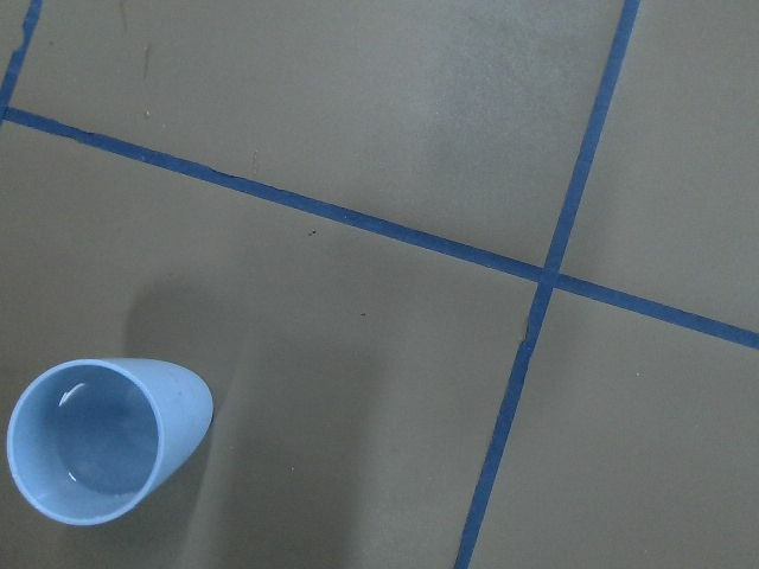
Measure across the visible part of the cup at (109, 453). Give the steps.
True span ≈ 7.7 cm
Opposite edges: (109, 358), (109, 519)
Apparent span = 519 − 358 = 161 px
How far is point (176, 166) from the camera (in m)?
0.378
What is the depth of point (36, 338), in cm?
37.6
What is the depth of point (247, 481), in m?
0.366
